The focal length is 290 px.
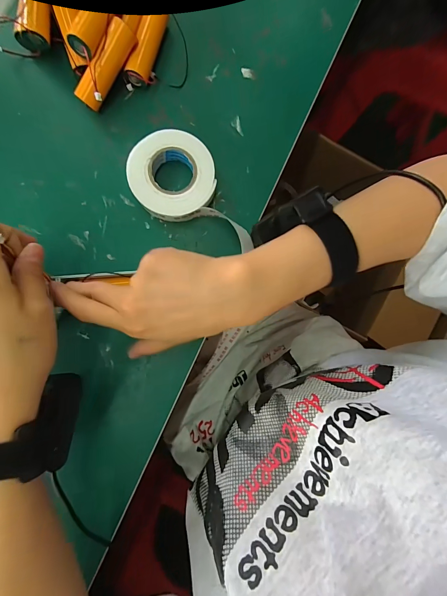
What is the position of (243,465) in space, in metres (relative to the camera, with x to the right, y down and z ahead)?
(0.015, 0.126, 0.217)

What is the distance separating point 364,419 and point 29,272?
0.235m

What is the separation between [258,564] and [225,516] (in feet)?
0.114

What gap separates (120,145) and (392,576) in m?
0.362

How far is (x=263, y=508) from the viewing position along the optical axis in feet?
0.628

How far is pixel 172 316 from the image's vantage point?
0.655 feet

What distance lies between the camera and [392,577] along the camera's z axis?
0.143 m

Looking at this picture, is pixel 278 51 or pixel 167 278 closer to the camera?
pixel 167 278

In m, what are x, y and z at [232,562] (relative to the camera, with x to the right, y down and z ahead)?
(0.005, 0.164, 0.180)

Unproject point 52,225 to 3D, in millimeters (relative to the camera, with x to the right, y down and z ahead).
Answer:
(-161, -68, 272)

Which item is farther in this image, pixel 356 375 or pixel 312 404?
pixel 356 375

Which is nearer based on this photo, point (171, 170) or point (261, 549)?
point (261, 549)

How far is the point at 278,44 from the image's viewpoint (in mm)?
289

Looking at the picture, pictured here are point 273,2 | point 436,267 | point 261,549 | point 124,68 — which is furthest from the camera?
point 273,2

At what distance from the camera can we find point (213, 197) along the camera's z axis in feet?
0.929

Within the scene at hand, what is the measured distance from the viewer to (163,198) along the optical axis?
26.0 centimetres

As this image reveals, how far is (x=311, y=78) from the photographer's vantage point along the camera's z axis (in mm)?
289

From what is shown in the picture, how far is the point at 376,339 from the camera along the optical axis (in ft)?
1.982

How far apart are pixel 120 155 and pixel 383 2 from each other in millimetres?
516

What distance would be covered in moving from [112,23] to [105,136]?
0.085m

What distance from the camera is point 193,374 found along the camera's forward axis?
0.465 meters

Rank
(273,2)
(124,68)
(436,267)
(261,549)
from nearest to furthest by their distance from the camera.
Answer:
1. (261,549)
2. (436,267)
3. (124,68)
4. (273,2)

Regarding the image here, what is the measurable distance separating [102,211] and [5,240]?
9.9 centimetres
